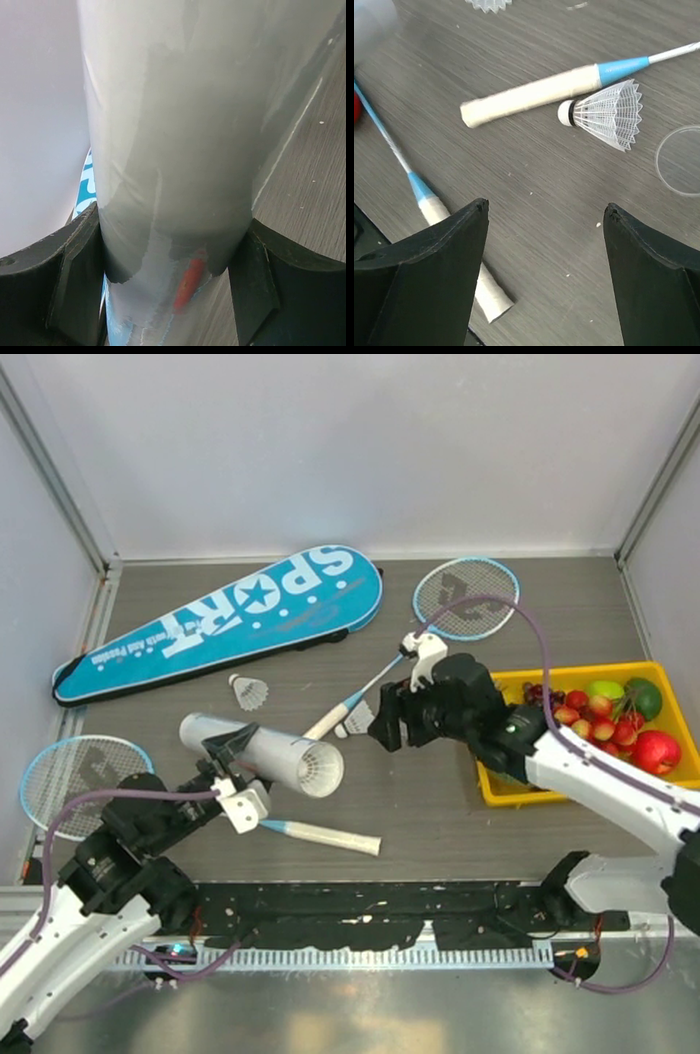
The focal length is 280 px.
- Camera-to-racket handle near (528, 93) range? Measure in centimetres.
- approximately 29.8 centimetres
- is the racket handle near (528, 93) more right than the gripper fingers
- no
